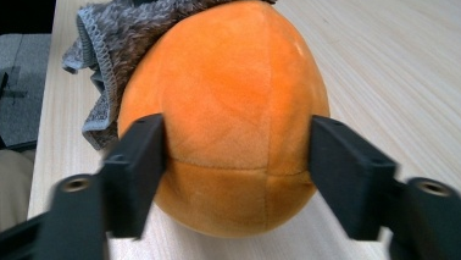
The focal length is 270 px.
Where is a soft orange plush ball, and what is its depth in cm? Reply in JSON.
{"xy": [226, 76], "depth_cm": 8.5}
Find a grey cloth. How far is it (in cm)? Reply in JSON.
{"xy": [122, 27], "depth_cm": 12.0}
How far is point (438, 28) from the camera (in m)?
0.341
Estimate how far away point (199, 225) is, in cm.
9.4
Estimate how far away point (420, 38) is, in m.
0.326
